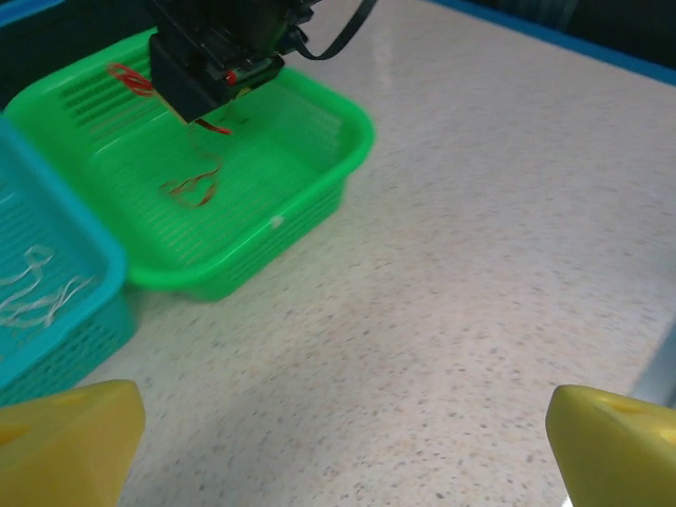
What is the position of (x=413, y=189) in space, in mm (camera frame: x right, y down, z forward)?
(85, -71, 465)

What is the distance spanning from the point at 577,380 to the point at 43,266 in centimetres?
52.2

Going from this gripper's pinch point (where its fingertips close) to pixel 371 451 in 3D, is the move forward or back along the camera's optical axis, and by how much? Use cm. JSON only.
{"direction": "forward", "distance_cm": 21.9}

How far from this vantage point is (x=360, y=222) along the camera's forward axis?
0.44m

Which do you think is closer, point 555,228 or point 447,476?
point 447,476

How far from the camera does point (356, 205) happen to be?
0.46 m

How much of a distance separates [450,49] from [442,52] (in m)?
0.02

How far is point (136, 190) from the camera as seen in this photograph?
0.49 meters

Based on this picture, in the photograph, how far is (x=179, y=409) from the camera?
1.115 ft

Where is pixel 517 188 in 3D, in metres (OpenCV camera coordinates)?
(0.200, -0.072, 0.456)

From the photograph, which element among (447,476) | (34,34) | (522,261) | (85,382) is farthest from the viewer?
(34,34)

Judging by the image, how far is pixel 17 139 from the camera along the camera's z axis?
0.39 m

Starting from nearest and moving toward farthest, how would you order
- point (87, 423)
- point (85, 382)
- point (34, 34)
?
point (87, 423), point (85, 382), point (34, 34)

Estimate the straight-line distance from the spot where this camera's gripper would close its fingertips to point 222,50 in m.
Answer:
0.24

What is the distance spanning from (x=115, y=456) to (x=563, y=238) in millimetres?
432

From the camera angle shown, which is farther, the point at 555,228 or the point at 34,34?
the point at 34,34

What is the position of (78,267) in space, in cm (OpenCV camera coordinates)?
(-26.9, 1.5, 42.3)

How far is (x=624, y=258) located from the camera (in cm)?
39.4

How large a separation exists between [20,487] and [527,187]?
0.48 m

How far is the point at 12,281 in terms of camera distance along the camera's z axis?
1.379 feet

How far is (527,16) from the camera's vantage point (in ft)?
2.21

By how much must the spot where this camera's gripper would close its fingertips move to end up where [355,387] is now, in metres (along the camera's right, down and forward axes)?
(0.013, 0.077, 0.248)

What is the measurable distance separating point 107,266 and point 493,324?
0.32m

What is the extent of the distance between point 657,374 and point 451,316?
16.7cm

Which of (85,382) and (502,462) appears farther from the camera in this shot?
(85,382)

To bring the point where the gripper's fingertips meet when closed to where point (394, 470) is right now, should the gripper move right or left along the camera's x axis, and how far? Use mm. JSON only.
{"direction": "right", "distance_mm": 41}

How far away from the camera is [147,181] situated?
0.50m
